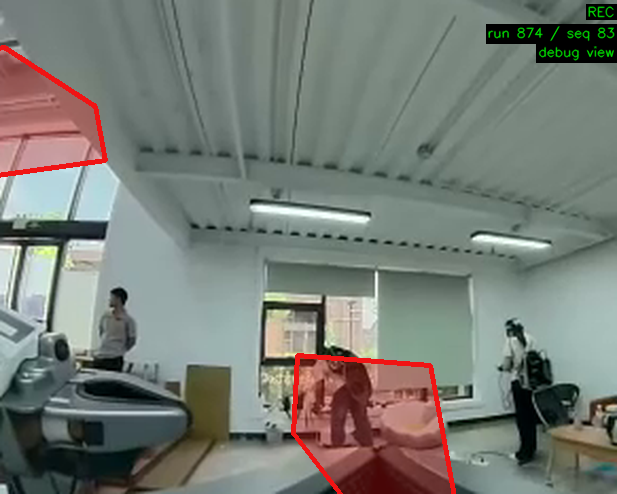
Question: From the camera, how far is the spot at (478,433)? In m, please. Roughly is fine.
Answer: 3.6 metres

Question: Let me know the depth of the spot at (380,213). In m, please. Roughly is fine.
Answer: 3.9 metres

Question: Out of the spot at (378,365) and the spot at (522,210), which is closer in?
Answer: The spot at (522,210)

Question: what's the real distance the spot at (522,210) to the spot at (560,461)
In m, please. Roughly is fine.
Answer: 2.8 metres

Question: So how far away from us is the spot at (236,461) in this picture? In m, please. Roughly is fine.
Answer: 3.1 metres

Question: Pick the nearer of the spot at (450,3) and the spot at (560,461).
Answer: The spot at (450,3)

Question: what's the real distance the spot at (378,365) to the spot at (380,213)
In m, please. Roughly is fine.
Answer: 2.3 metres

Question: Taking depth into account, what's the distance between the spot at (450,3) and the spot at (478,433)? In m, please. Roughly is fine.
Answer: 4.8 metres

